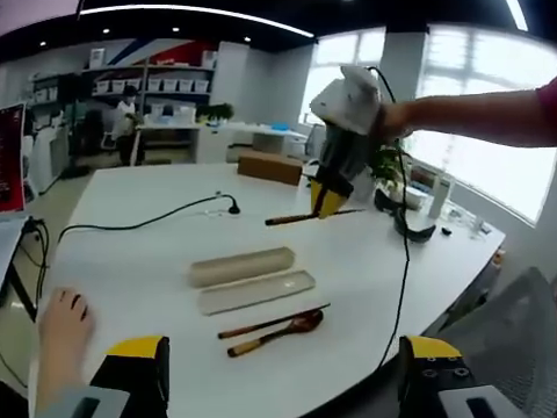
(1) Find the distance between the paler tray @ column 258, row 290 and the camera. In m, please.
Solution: ~0.459 m
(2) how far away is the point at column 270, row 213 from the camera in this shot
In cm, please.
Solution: ~80.6 cm
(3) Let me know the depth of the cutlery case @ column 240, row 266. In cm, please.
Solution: ~49.4 cm
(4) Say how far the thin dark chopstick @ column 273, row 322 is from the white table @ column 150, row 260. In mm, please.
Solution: ~299 mm
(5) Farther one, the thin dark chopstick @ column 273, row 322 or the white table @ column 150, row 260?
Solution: the white table
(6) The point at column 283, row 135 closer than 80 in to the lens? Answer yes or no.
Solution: no
